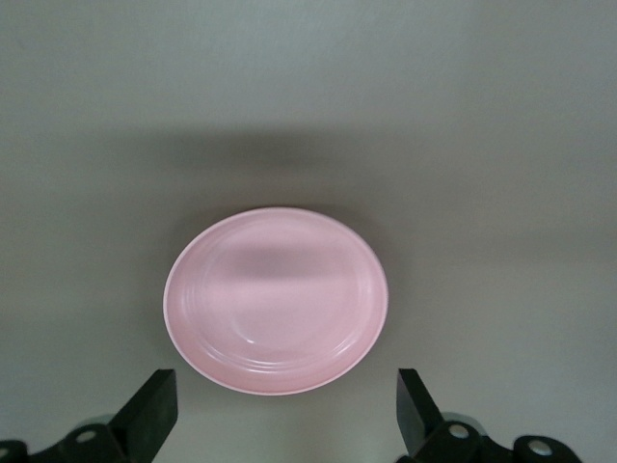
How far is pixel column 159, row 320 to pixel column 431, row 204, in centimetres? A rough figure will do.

27 cm

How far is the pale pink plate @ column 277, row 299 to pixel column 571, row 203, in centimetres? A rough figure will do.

29 cm

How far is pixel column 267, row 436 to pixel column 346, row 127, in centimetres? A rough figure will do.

35 cm

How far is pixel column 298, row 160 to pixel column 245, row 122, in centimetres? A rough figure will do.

5 cm

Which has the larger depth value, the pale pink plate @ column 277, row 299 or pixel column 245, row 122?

The pale pink plate @ column 277, row 299

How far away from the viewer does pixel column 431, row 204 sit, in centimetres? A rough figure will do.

33 cm

